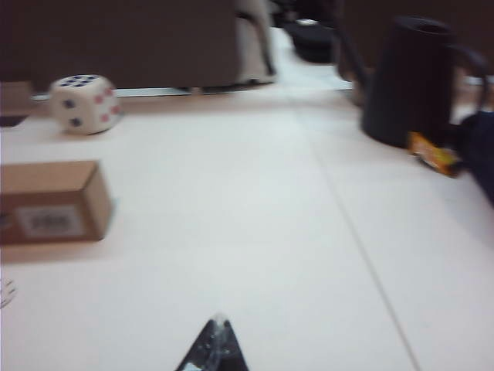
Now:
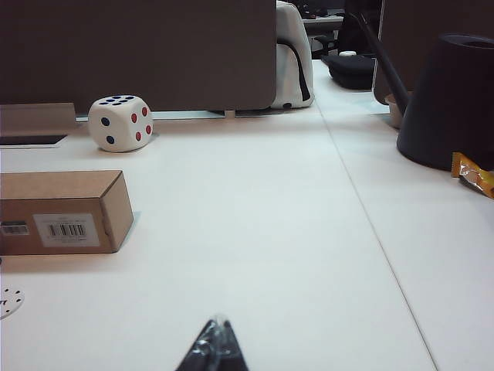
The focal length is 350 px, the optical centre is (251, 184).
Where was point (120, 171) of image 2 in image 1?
[97, 162]
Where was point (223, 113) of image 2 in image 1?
[188, 90]
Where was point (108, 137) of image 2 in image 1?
[73, 120]
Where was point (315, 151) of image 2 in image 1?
[283, 130]
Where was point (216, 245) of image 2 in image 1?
[198, 228]
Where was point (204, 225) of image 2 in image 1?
[184, 209]
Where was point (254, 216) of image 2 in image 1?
[231, 199]
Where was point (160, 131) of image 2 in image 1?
[125, 110]
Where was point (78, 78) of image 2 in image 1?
[33, 54]
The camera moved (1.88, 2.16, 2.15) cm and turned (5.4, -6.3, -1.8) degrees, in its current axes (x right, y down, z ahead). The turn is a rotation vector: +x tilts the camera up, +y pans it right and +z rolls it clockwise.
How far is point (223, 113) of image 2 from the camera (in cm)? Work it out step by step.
Same point in image 1: (188, 90)
Lens distortion: small
Corrected for the turn = (188, 90) rotated by (-5.4, 6.3, 1.8) degrees = (230, 124)
Parallax in y = 124 − 113 = 11 px
Pixels from centre = 124 − 184 = -60 px
Depth = (focal length × move down − pixels from centre × move ahead) / parallax = (350 × 2.16 − (-60) × 2.15) / 11 = (756 − (-129)) / 11 = 885 / 11 = 80.5 cm
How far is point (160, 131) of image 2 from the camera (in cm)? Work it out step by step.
Same point in image 1: (125, 110)
Lens distortion: small
Corrected for the turn = (125, 110) rotated by (-5.4, 6.3, 1.8) degrees = (170, 143)
Parallax in y = 143 − 131 = 12 px
Pixels from centre = 143 − 184 = -41 px
Depth = (focal length × move down − pixels from centre × move ahead) / parallax = (350 × 2.16 − (-41) × 2.15) / 12 = (756 − (-88.15)) / 12 = 844.15 / 12 = 70.3 cm
